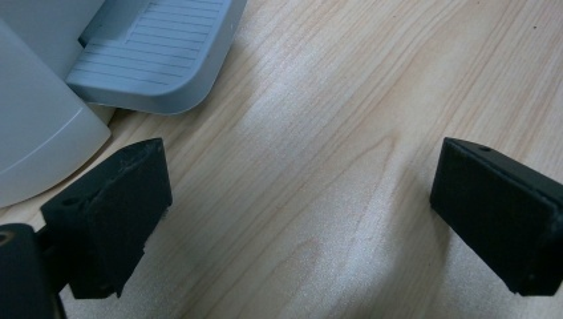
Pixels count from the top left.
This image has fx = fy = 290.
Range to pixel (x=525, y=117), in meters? about 0.113 meters
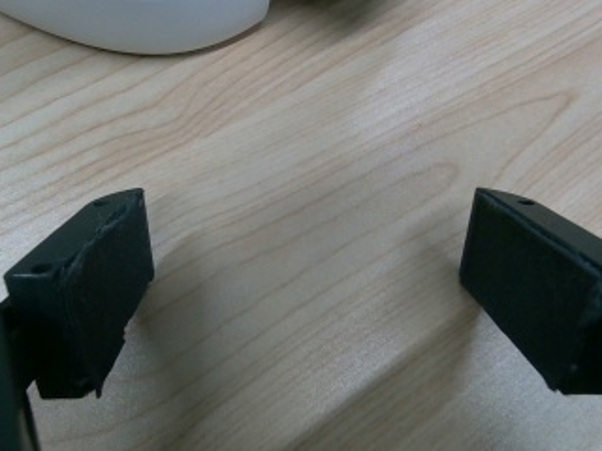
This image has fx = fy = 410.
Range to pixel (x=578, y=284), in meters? about 0.068 meters
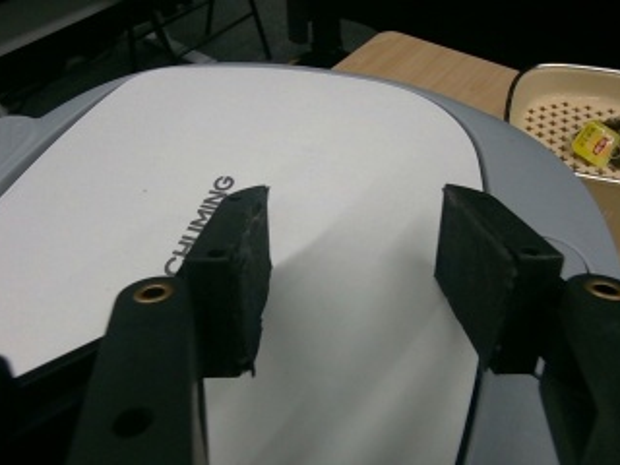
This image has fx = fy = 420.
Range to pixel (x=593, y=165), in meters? about 0.324 meters
